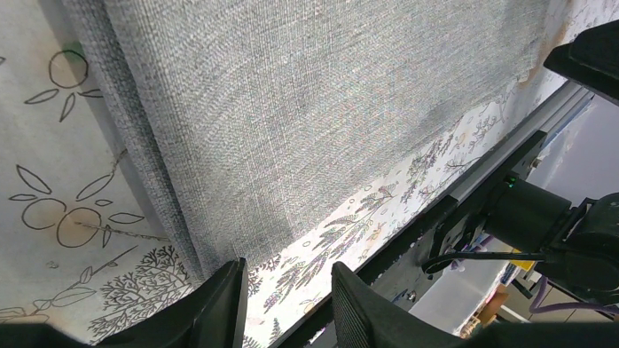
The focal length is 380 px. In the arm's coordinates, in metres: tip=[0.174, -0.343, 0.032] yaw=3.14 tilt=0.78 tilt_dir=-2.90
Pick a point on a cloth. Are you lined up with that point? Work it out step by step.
Cloth: pixel (293, 92)
Going straight down, the gripper lands at: (259, 244)
Offset right in the image ≈ 0.022 m
Offset up in the image ≈ 0.058 m
Image right, in the arm's axes = (cos(yaw), sin(yaw)) = (cos(3.14), sin(3.14)) = (-1.000, 0.002)
Image up, in the arm's axes = (-sin(yaw), cos(yaw)) = (-0.002, -1.000)
Move = offset right · image right + offset up · image up = 0.022 · (-1.000, 0.002) + 0.058 · (-0.002, -1.000) = (-0.022, -0.058) m
New position = tip + move = (0.174, -0.343) + (-0.022, -0.058) = (0.152, -0.401) m
Length of the move = √((-0.022)² + (-0.058)²) = 0.062 m
Lined up (within 0.02 m)? 0.062 ≥ 0.02, so no
